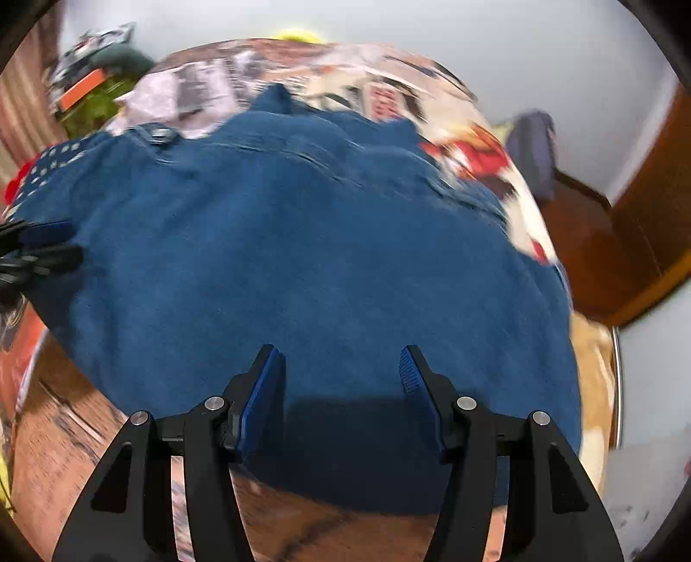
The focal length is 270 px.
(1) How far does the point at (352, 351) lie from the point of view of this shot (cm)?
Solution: 14 centimetres.
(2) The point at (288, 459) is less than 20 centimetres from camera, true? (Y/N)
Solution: Y.
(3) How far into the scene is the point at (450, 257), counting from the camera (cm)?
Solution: 16 centimetres.
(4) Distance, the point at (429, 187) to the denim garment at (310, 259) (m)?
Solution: 0.11 metres.
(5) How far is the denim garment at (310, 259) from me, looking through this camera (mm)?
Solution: 156 millimetres.
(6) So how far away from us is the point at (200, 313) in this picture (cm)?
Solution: 14 centimetres.
